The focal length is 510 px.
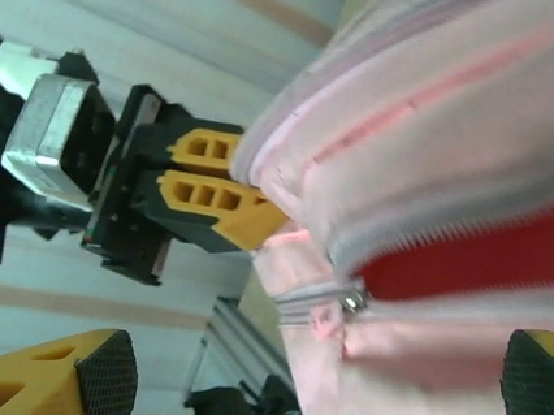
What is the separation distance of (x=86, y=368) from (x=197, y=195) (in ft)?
0.562

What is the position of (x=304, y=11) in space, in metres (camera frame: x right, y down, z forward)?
(0.046, -0.325, 0.818)

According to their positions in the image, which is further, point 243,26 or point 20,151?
point 243,26

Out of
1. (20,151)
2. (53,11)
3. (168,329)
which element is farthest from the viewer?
(168,329)

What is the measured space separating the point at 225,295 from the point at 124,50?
424 mm

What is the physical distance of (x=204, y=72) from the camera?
30.55 inches

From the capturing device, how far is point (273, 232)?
0.799 feet

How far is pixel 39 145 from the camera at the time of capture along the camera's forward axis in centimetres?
22.4

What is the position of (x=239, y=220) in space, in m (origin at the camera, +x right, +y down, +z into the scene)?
(-0.017, 0.006, 0.240)

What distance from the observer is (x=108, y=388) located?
8.9 cm

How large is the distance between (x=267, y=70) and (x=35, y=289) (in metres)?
0.470

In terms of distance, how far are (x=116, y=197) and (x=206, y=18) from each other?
0.571 metres

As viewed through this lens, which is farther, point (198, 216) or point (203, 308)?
point (203, 308)

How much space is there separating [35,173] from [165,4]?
567 millimetres

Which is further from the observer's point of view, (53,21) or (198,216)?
(53,21)

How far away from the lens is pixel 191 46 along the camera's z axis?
756mm

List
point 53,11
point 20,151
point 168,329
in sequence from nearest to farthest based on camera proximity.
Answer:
point 20,151, point 53,11, point 168,329

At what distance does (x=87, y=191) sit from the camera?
0.246m

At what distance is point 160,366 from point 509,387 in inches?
32.91

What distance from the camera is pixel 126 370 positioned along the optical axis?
0.097 metres

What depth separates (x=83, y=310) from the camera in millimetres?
788

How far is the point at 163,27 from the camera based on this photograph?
73.2cm

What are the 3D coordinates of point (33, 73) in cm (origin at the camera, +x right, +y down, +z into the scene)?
(-11.7, -6.5, 24.9)
